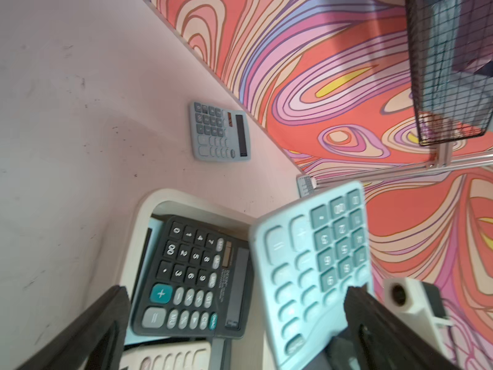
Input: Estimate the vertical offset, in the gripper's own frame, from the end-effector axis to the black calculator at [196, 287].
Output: 0.136 m down
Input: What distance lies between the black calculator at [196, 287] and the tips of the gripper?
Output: approximately 0.187 m
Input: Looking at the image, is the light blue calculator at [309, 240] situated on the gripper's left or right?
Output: right
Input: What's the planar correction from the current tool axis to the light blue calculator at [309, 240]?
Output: 0.048 m right / 0.023 m down
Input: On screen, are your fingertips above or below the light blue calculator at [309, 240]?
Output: below
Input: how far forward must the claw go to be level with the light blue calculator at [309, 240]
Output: approximately 0.062 m
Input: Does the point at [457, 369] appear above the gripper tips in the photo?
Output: no
